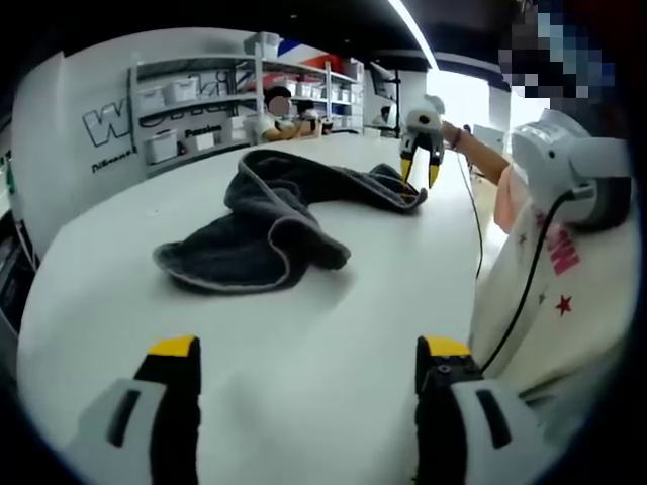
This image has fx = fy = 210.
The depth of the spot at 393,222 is 33.9 cm.
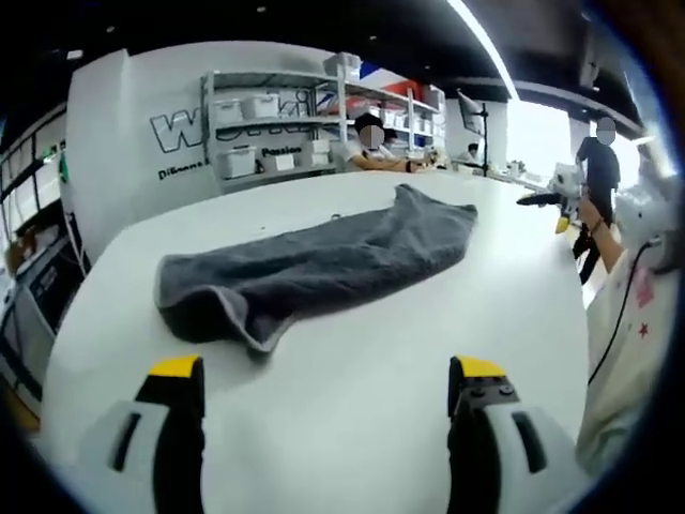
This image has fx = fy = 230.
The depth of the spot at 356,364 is 17.1 cm.
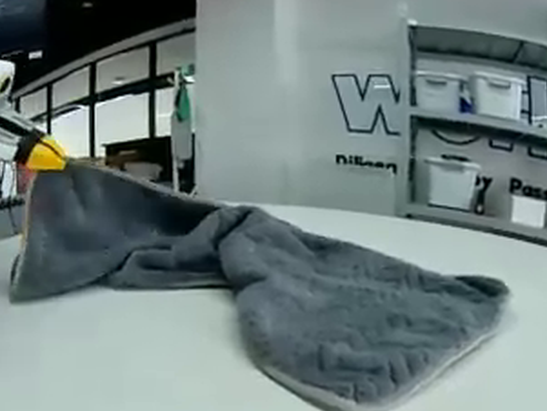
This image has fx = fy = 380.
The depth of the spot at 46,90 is 477.5 cm.
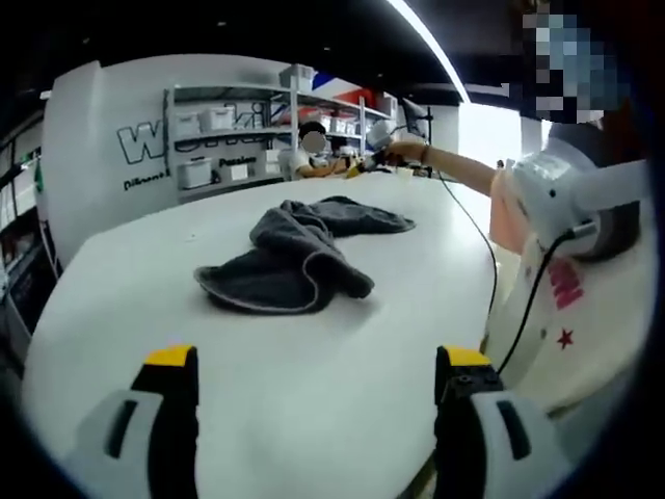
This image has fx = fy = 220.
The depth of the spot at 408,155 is 55.5 cm.
